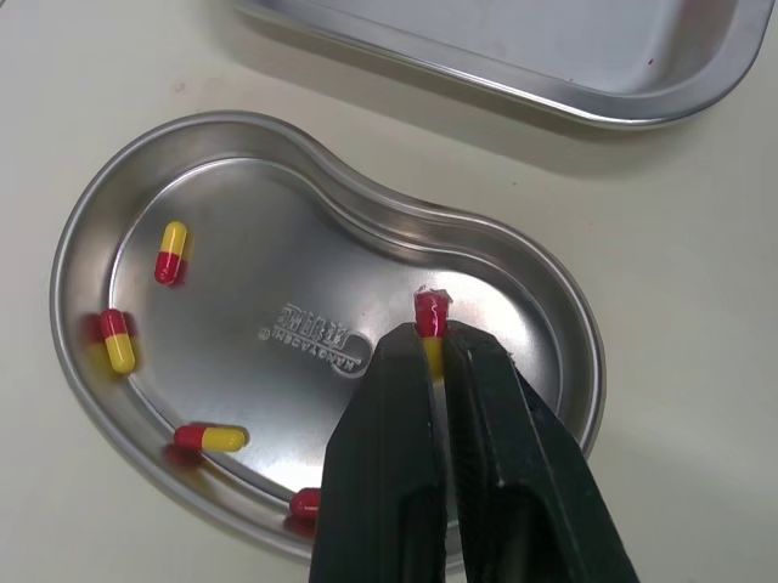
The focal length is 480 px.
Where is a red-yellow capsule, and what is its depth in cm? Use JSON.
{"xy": [112, 318], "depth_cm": 15.6}
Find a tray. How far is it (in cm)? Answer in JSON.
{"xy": [300, 242], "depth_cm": 16.5}
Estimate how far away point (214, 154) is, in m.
0.166
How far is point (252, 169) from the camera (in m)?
0.168
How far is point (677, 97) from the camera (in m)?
0.153
